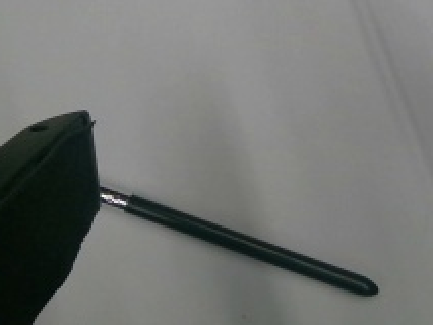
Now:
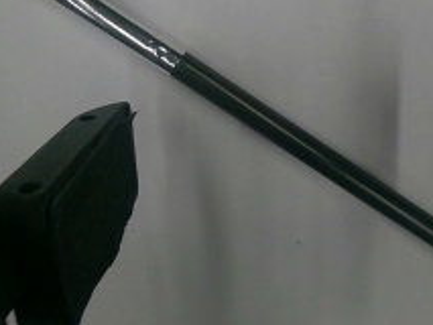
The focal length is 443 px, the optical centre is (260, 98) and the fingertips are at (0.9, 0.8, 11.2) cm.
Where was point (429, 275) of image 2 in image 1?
[346, 313]
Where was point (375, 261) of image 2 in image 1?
[301, 313]
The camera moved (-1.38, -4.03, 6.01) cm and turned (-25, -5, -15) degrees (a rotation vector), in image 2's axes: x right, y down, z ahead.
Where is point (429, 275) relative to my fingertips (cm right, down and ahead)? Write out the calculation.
Same point in image 1: (346, 313)
Lens distortion: small
Corrected for the turn = (346, 313) rotated by (25, 5, 15) degrees = (346, 126)
Disparity in y = 126 − 275 = -149 px
Pixels from centre = 126 − 98 = 28 px
Depth = (focal length × move down − pixels from centre × move ahead) / disparity = (443 × (-4.03) − 28 × 6.01) / (-149) = (-1785.29 − 168.28) / (-149) = -1953.57 / (-149) = 13.1 cm
Right of the camera = (x − centre x) × depth / focal length = (429 − 260) × 13.1 / 443 = 5.0 cm
Down from the camera = (y − centre y) × depth / focal length = (275 − 98) × 13.1 / 443 = 5.2 cm
Offset = (right, down, depth) − fingertips = (5.0, 5.2, 13.1) − (0.9, 0.8, 11.2) = (4.1, 4.4, 1.9) cm
Between the fingers? no
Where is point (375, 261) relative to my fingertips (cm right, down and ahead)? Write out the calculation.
Same point in image 1: (301, 313)
Lens distortion: small
Corrected for the turn = (301, 313) rotated by (25, 5, 15) degrees = (306, 115)
Disparity in y = 115 − 261 = -146 px
Pixels from centre = 115 − 98 = 17 px
Depth = (focal length × move down − pixels from centre × move ahead) / disparity = (443 × (-4.03) − 17 × 6.01) / (-146) = (-1785.29 − 102.17) / (-146) = -1887.46 / (-146) = 12.9 cm
Right of the camera = (x − centre x) × depth / focal length = (375 − 260) × 12.9 / 443 = 3.3 cm
Down from the camera = (y − centre y) × depth / focal length = (261 − 98) × 12.9 / 443 = 4.7 cm
Offset = (right, down, depth) − fingertips = (3.3, 4.7, 12.9) − (0.9, 0.8, 11.2) = (2.4, 3.9, 1.7) cm
Between the fingers? no
